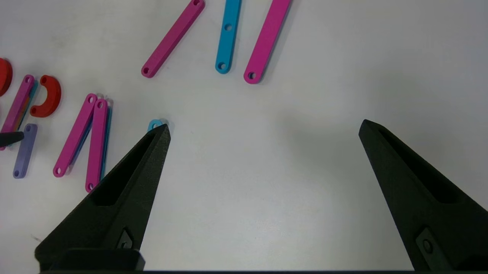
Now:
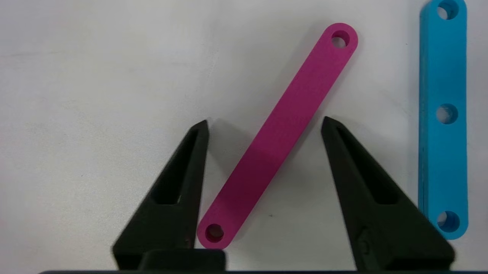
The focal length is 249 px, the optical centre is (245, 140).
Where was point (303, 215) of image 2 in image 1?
[177, 68]
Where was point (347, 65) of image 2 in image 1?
[200, 14]
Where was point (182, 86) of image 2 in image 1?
[146, 25]
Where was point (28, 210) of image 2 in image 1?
[93, 68]
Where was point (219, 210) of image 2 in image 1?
[148, 63]
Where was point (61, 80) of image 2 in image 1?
[109, 24]
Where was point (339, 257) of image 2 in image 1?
[186, 83]
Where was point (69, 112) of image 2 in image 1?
[110, 35]
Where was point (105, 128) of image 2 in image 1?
[120, 40]
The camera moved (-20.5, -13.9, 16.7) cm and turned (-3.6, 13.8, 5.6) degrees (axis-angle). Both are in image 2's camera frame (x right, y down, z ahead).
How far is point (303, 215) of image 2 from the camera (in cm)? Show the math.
Same point in image 1: (177, 68)
Lens distortion: small
Without the rotation = (177, 68) rotated by (3.6, -13.8, -5.6) degrees = (95, 53)
Shift in x = 95 − 303 = -208 px
Pixels from centre = 95 − 245 = -150 px
Depth = (focal length × move right − pixels from centre × move ahead) ÷ shift = (249 × (-20.5) − (-150) × 16.7) ÷ (-208) = (-5104.5 − (-2505)) ÷ (-208) = -2599.5 ÷ (-208) = 12.5 cm
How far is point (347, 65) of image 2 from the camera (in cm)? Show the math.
Same point in image 1: (200, 14)
Lens distortion: small
Without the rotation = (200, 14) rotated by (3.6, -13.8, -5.6) degrees = (116, -10)
Shift in x = 116 − 347 = -231 px
Pixels from centre = 116 − 245 = -129 px
Depth = (focal length × move right − pixels from centre × move ahead) ÷ shift = (249 × (-20.5) − (-129) × 16.7) ÷ (-231) = (-5104.5 − (-2154.3)) ÷ (-231) = -2950.2 ÷ (-231) = 12.8 cm
